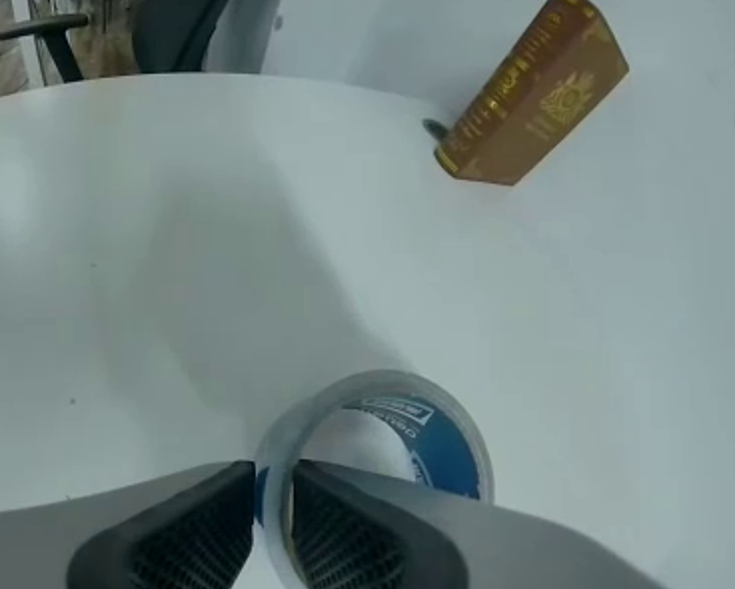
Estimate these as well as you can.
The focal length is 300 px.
The spot at pixel x=398, y=230 sits deeper in the scene than the spot at pixel x=84, y=308, by 14.5 centimetres.
In this image, the depth of the spot at pixel x=390, y=310 is roughly 20.3 centimetres.
The z-distance from the camera to the spot at pixel x=366, y=102 is 34.4 centimetres.
Straight-line distance, the spot at pixel x=398, y=230 to the spot at pixel x=246, y=264: 13.1 centimetres.
